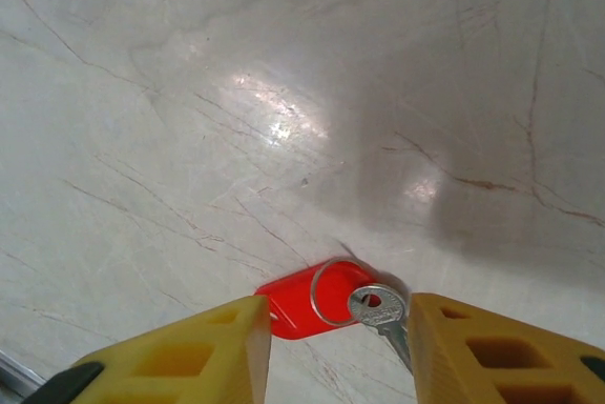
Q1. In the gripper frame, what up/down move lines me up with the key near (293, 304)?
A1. down by 2.2 cm

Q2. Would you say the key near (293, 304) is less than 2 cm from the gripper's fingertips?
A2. no

